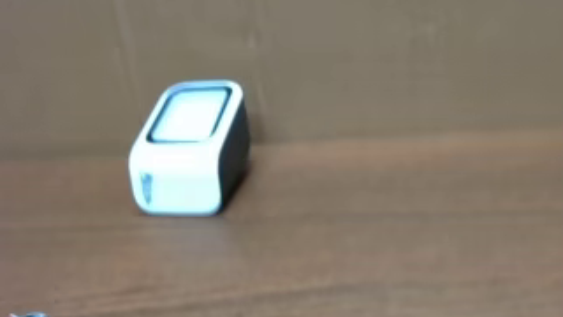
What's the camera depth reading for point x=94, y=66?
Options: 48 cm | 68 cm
68 cm
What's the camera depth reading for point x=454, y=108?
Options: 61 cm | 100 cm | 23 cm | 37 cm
61 cm
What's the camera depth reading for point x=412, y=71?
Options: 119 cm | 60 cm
60 cm
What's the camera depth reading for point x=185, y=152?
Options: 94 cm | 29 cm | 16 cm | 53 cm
53 cm
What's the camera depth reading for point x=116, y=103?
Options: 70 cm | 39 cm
70 cm
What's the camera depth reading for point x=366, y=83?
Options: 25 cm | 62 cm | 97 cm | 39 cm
62 cm
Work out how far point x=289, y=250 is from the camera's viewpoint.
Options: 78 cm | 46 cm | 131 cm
46 cm
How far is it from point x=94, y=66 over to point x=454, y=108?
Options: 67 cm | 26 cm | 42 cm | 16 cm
42 cm
